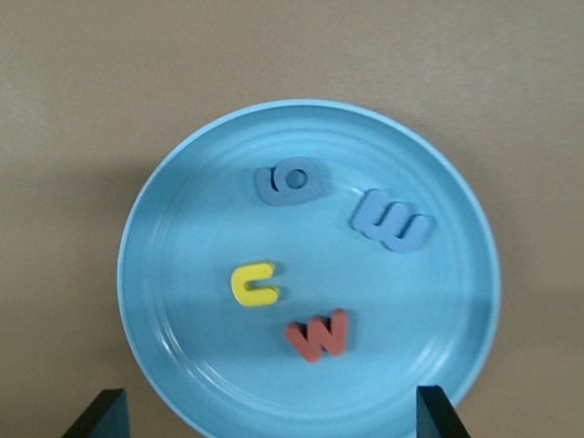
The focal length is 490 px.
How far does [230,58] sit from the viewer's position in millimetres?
256

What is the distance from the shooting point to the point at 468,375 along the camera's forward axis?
0.249 m

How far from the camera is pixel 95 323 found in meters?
0.288

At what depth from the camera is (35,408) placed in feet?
0.987

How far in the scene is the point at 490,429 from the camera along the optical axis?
27.7cm

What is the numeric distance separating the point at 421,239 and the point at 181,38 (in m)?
0.164

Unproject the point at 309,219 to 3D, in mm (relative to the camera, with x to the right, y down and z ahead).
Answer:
(10, 0, 262)

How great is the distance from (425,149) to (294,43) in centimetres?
8.7

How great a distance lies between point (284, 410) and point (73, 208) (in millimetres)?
164

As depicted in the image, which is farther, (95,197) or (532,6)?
(95,197)

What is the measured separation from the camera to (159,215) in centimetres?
25.8

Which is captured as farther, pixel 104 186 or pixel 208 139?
pixel 104 186

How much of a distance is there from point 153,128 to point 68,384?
163mm

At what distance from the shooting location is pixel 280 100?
25.7cm

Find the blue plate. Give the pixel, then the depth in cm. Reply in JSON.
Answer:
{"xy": [202, 409], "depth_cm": 27.3}

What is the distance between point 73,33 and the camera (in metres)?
0.261

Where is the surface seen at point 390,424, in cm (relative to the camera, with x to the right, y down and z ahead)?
(5.4, 11.2, 26.4)

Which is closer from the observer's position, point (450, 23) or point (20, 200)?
point (450, 23)
